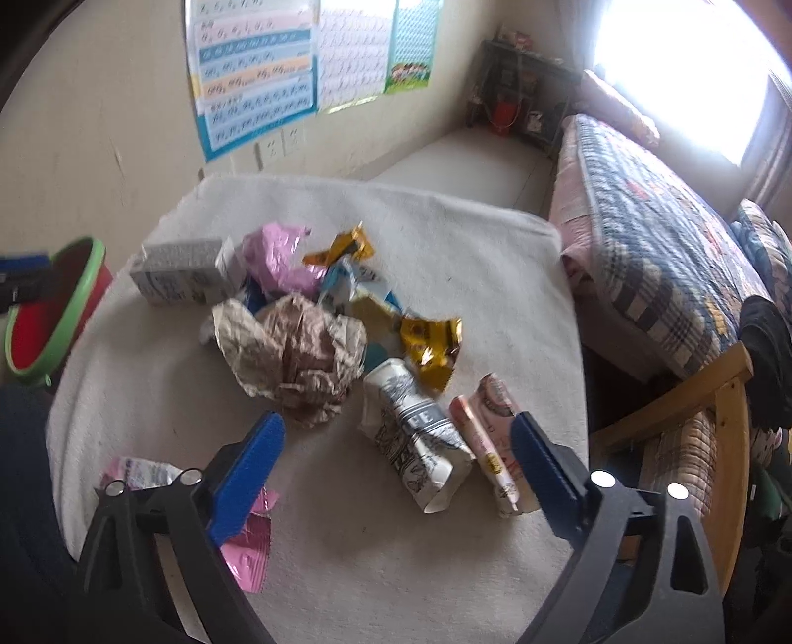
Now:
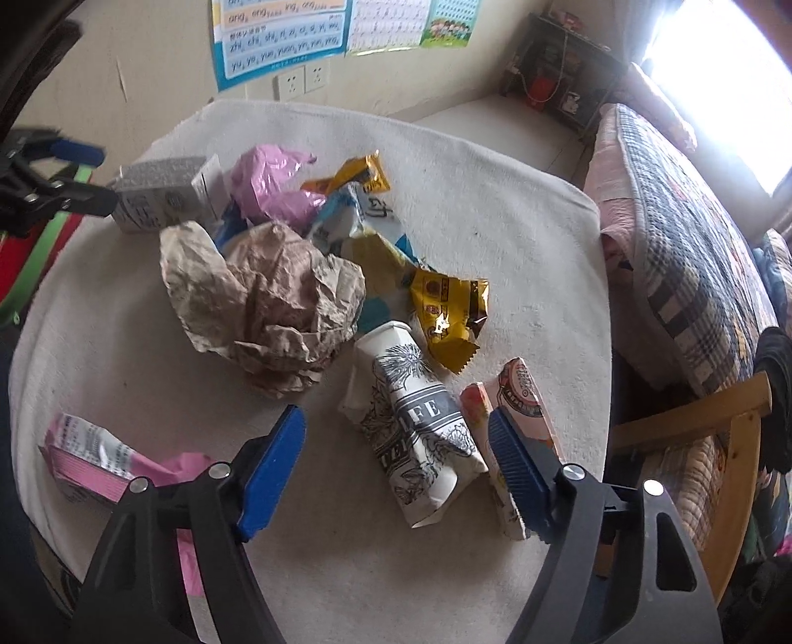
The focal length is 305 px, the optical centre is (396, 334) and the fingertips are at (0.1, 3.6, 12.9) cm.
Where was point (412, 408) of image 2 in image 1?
[411, 418]
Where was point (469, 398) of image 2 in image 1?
[455, 408]
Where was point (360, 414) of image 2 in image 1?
[374, 430]
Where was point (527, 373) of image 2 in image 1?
[499, 384]
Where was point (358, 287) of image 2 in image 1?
[361, 337]
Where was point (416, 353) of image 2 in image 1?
[409, 380]
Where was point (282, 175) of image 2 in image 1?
[287, 251]
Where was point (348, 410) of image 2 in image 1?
[365, 428]
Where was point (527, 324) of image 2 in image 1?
[501, 346]
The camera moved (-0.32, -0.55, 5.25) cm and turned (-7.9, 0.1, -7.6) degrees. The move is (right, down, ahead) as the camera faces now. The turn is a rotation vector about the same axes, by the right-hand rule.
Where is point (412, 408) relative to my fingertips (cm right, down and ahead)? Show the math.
Match in image 1: (411, 418)
Lens distortion: small
Corrected for the turn = (411, 418) rotated by (7.9, -0.1, 7.6) degrees = (402, 375)
Shift in y = 375 - 408 = -33 px
Pixels from centre = 375 - 334 = 41 px
Depth = (focal length * move down - pixels from centre * move ahead) / shift = (305 * (-0.55) - 41 * 5.25) / (-33) = (-167.75 - 215.25) / (-33) = -383 / (-33) = 11.6 cm
Right of the camera = (x - centre x) * depth / focal length = (412 - 396) * 11.6 / 305 = 0.6 cm
Down from the camera = (y - centre y) * depth / focal length = (408 - 334) * 11.6 / 305 = 2.8 cm
From the fingertips = (right, down, depth) - fingertips = (0.6, 2.8, 11.6) - (0.1, 3.6, 12.9) = (0.5, -0.8, -1.3) cm
Between the fingers? maybe
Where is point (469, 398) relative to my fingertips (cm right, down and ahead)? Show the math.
Match in image 1: (455, 408)
Lens distortion: too large to triangulate
Estimated depth: about 14.6 cm
Right of the camera: about 3.6 cm
Down from the camera: about 3.2 cm
From the fingertips = (right, down, depth) - fingertips = (3.6, 3.2, 14.6) - (0.1, 3.6, 12.9) = (3.5, -0.4, 1.7) cm
Between the fingers? no
